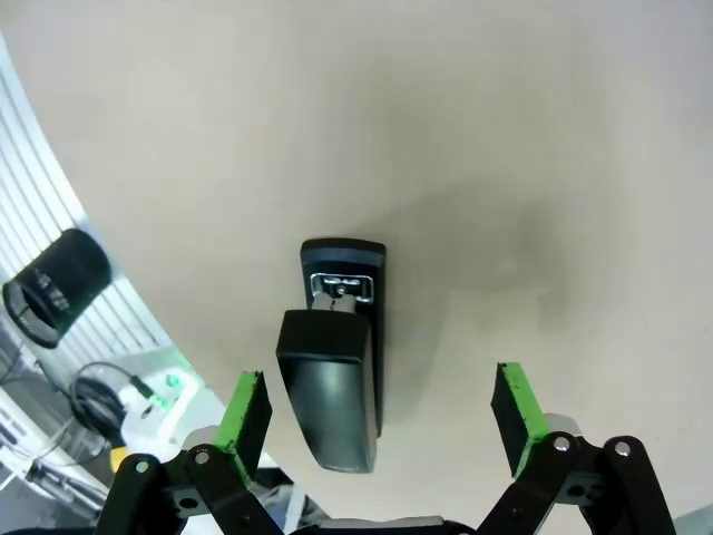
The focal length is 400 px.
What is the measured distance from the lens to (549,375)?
0.584 feet

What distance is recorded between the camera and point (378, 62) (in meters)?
0.116

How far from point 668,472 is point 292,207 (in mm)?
336

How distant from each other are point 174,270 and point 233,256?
0.034m

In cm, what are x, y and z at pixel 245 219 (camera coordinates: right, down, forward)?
(-4.4, -2.2, 15.5)

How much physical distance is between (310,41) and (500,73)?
0.202 feet

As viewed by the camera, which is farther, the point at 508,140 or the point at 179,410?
the point at 179,410

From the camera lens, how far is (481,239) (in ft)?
0.476

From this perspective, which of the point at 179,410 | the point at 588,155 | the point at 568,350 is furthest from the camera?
the point at 179,410

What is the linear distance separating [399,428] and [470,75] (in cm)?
18.1

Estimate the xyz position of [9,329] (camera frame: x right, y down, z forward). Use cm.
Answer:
(-54.7, 8.5, 46.7)

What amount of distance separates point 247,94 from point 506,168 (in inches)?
3.63

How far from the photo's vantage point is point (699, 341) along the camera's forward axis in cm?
15.4

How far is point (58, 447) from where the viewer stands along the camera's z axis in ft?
1.641

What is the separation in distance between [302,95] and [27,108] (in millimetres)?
353

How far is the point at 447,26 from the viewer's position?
0.349ft

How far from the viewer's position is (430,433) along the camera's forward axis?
0.215 meters

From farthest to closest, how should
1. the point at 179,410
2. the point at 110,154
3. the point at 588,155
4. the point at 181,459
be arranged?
the point at 179,410 > the point at 110,154 > the point at 588,155 > the point at 181,459

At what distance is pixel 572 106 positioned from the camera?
11.2cm

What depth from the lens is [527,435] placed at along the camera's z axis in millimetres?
99

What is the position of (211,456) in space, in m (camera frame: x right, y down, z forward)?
(-0.038, 0.047, 0.094)

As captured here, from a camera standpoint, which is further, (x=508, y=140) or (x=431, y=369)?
(x=431, y=369)

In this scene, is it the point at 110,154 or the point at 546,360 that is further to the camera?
the point at 546,360
